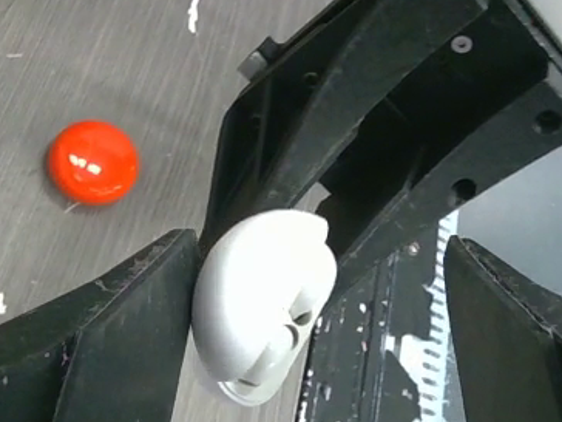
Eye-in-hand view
Using depth, how far is point (19, 334) from point (128, 377)? A rough figure will do. Answer: Point (128, 377) lies at a distance from point (19, 334) of about 2 centimeters.
camera to point (326, 47) distance pls
A rough figure will do. Answer: Along the camera's viewing axis, point (326, 47) is 19 centimeters out.
Assess if point (128, 377) is at a larger distance from the camera than point (308, 411). True or false? Answer: false
